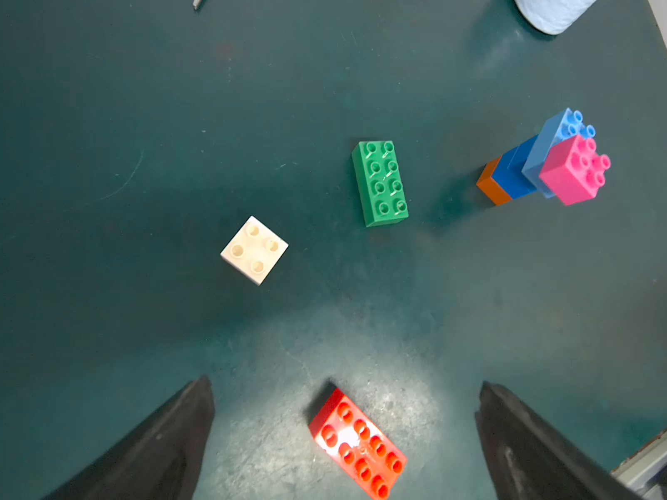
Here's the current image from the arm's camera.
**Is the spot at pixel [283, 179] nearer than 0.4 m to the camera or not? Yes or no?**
Yes.

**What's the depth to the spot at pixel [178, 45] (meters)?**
Approx. 0.215 m.

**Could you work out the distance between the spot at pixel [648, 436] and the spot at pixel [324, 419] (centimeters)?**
Approx. 35.4 cm.

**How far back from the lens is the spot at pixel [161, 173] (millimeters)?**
Approx. 199 mm.

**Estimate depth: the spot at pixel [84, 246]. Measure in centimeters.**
Approx. 18.1 cm.

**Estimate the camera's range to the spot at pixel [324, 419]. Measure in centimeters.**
Approx. 18.7 cm.

